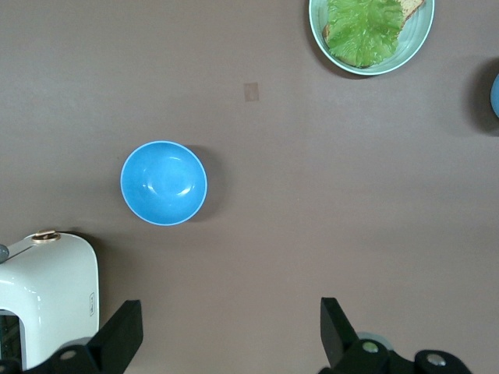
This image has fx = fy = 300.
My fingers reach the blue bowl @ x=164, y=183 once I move fourteen centimetres left, four centimetres up and thirty-six centimetres forward.
